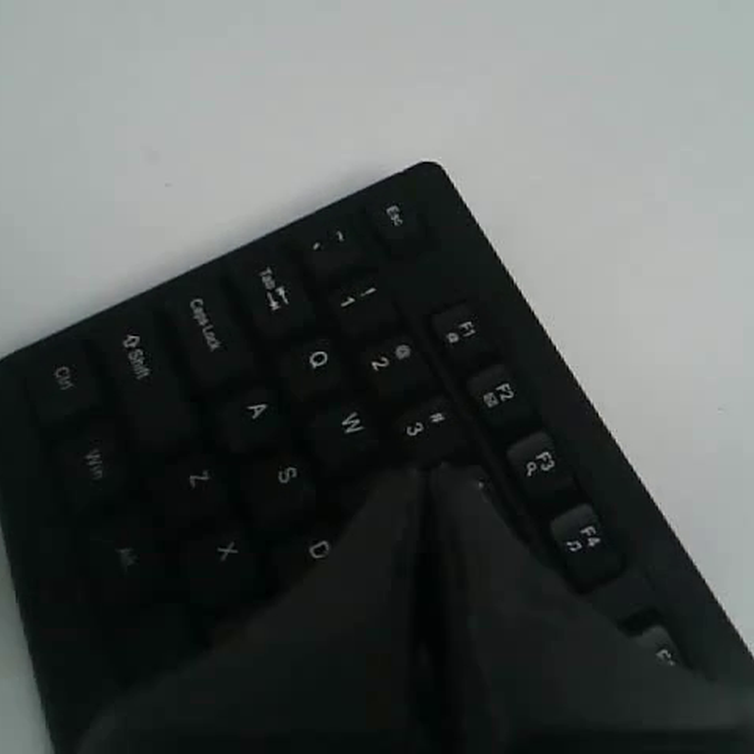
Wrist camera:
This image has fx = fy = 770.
<question>Would the gripper still be short of the keyboard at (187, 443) after advancing 140 millimetres in the direction it points? Return a boolean.</question>
<answer>false</answer>
<question>On which side, left or right, of the fingers is the keyboard?</question>
<answer>left</answer>
